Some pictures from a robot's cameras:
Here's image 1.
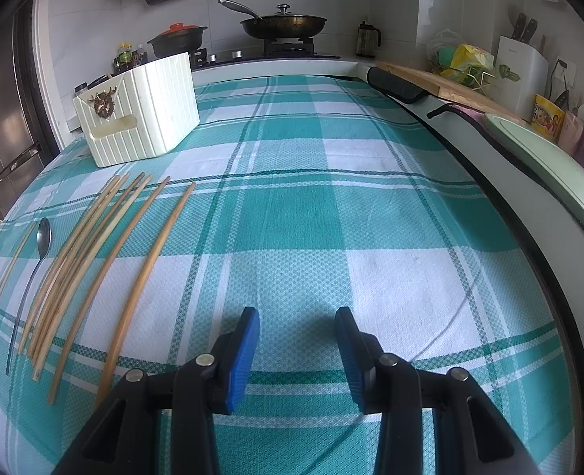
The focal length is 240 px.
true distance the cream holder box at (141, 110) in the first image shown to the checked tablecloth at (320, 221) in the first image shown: 251 mm.
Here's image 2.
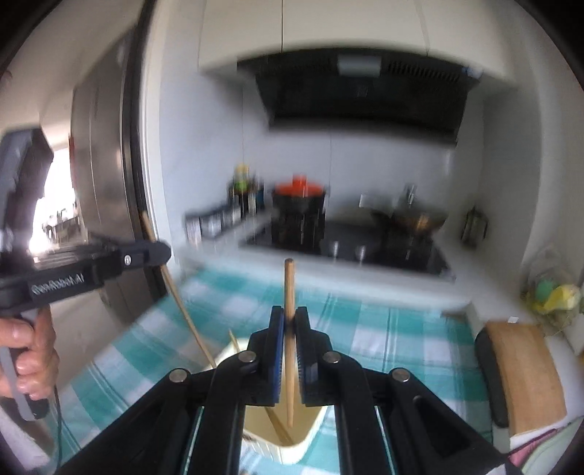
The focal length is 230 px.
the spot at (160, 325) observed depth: 498 mm.
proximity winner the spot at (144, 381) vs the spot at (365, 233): The spot at (144, 381).
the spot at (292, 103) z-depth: 829 mm.
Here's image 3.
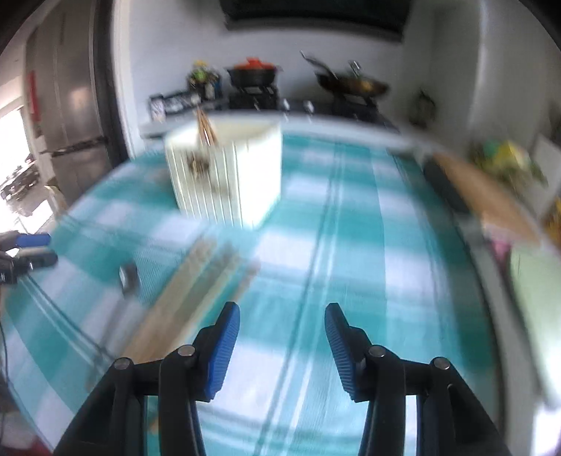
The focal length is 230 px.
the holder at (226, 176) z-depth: 289 mm.
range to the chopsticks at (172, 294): 242 mm.
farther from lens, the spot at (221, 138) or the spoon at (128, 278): The spot at (221, 138).
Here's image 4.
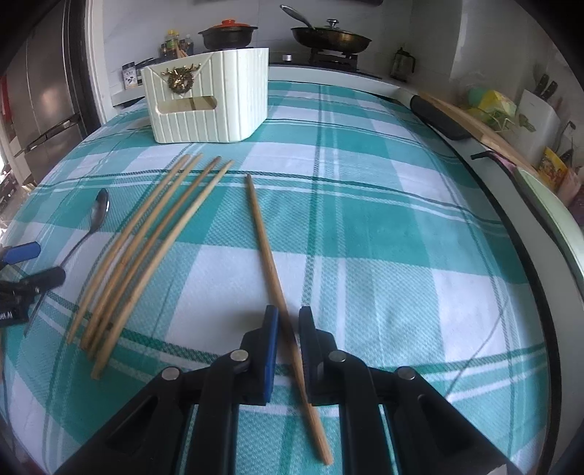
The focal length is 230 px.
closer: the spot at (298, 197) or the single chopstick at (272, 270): The single chopstick at (272, 270).
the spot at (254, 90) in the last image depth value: 235 mm.
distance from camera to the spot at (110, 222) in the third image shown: 348 mm.
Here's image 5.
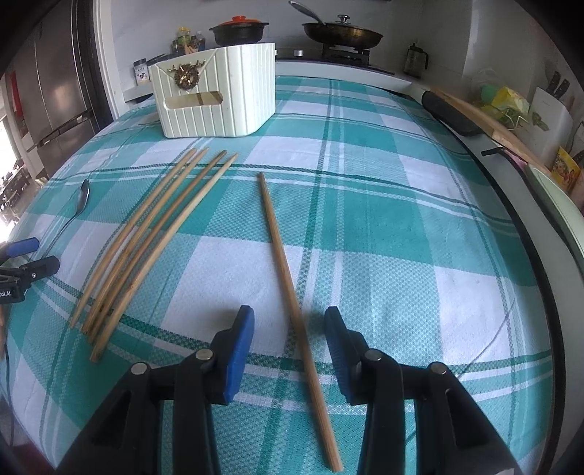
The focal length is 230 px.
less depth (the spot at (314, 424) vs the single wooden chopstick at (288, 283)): The spot at (314, 424).
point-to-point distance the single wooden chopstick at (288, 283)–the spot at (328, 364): 55 mm.
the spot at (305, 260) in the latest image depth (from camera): 151 mm.
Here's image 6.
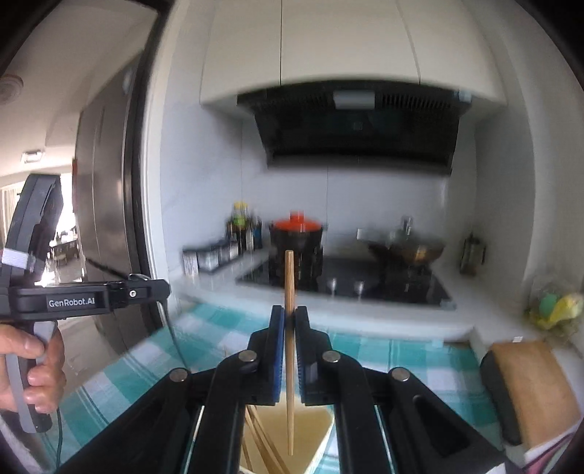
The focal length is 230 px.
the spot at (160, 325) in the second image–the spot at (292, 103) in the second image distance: 974 mm.
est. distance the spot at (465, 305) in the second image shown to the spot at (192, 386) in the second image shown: 694 mm.
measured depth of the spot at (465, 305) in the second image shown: 484 mm.
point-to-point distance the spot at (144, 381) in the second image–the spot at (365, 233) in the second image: 912 mm.
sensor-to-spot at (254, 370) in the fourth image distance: 71 mm.
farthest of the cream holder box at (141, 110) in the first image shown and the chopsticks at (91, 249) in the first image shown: The cream holder box.
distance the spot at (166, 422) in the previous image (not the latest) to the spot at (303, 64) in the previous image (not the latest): 778 mm.
